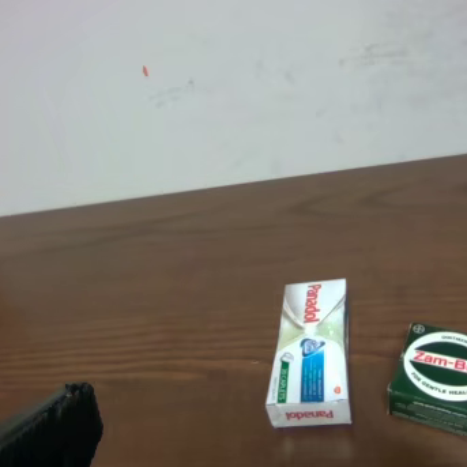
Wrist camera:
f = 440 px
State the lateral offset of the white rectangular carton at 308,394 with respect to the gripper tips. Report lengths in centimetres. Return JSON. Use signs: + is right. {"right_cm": 0.8}
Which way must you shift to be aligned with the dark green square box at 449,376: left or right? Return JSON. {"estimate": "right"}
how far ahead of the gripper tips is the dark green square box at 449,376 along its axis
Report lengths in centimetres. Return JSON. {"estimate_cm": 13.3}
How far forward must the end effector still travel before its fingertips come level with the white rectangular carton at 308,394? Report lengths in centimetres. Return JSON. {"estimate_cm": 13.1}
